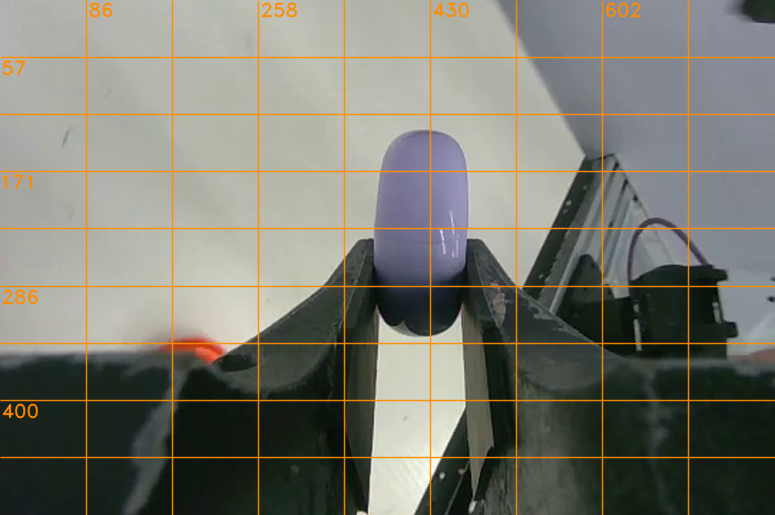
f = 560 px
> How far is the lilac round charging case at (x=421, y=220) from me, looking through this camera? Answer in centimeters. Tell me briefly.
The depth is 11.4 centimeters.
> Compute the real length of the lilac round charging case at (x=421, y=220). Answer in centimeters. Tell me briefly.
4.4 centimeters end to end.
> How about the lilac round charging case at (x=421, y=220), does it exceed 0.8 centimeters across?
yes
